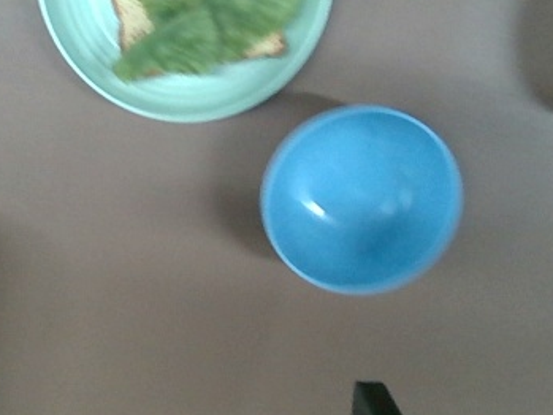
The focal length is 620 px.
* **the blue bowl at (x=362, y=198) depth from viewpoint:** 47.8 cm.
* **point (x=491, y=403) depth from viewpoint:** 55.5 cm.
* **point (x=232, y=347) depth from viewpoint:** 51.6 cm.
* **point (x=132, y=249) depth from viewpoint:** 48.2 cm.
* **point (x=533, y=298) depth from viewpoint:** 52.9 cm.
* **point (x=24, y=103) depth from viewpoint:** 43.9 cm.
